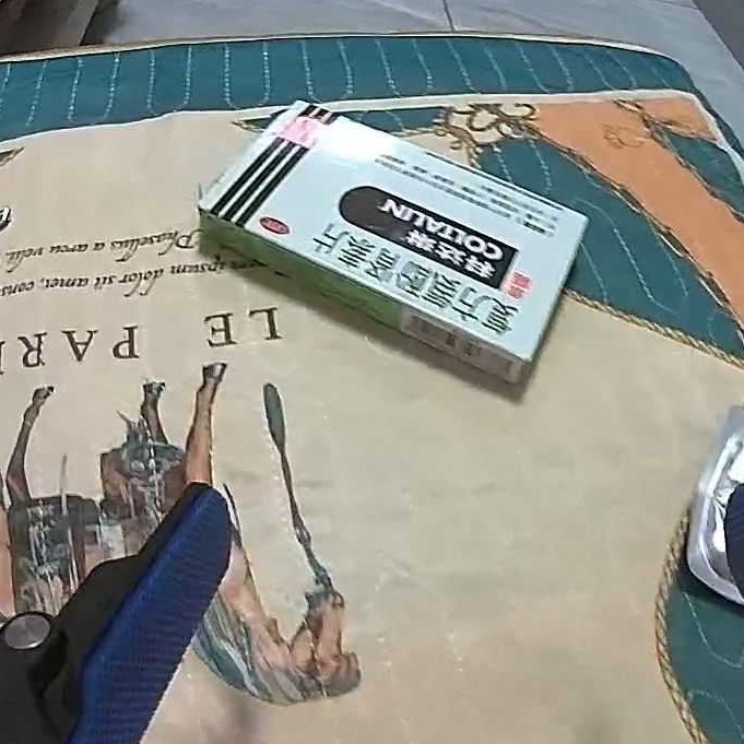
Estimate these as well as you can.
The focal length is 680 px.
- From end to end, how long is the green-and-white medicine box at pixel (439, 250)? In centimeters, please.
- I'd guess 12.6cm.
